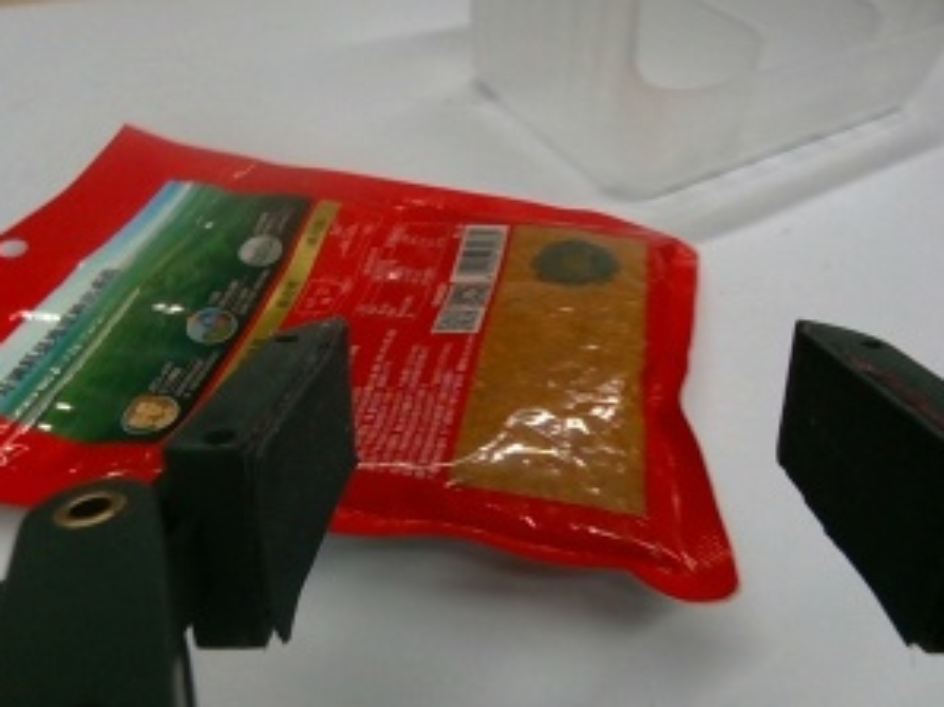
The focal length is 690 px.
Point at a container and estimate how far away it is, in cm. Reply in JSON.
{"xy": [682, 58], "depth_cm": 29.4}
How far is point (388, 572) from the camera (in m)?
0.166
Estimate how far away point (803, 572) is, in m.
0.176
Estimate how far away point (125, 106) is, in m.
0.300
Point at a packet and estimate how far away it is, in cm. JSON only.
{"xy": [17, 391], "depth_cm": 18.4}
